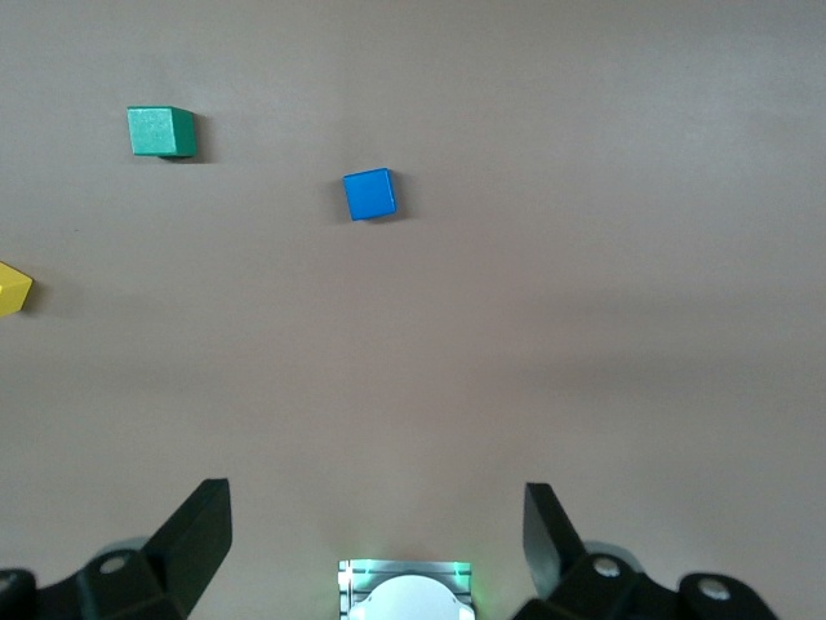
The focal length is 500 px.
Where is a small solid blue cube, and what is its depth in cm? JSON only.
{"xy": [371, 199], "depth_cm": 55.0}
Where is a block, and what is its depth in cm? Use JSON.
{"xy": [161, 129], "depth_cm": 52.6}
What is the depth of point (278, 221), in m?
0.599
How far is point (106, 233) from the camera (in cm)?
60.4
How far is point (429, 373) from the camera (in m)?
0.648
